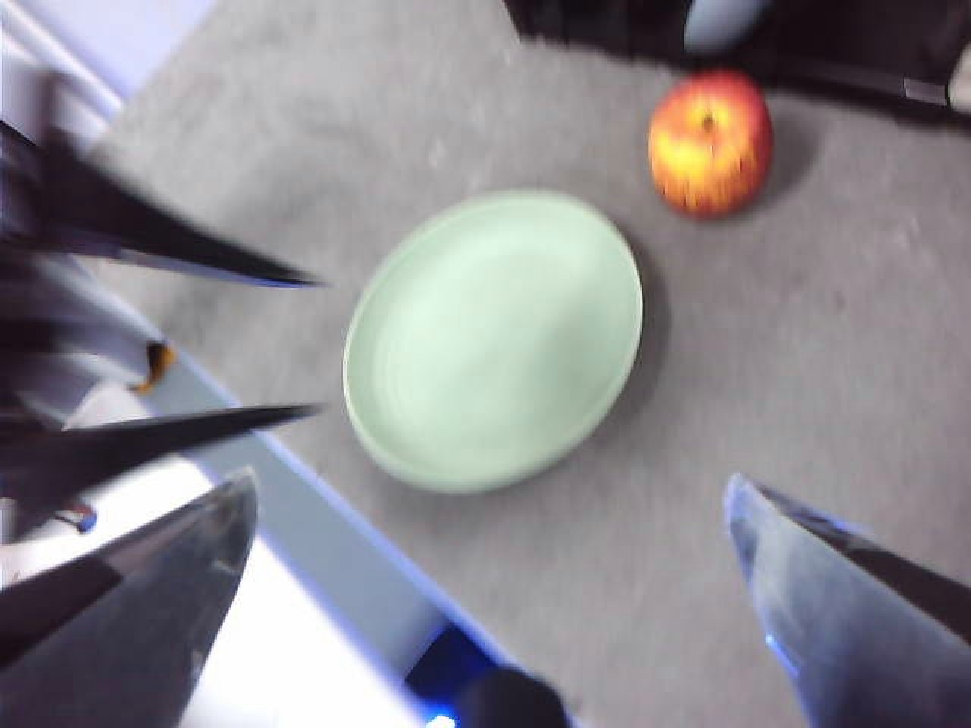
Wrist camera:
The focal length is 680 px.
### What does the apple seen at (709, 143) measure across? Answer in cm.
6.7cm.

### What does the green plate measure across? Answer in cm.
20.6cm.

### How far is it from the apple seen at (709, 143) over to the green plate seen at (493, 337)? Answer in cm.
17.3cm.

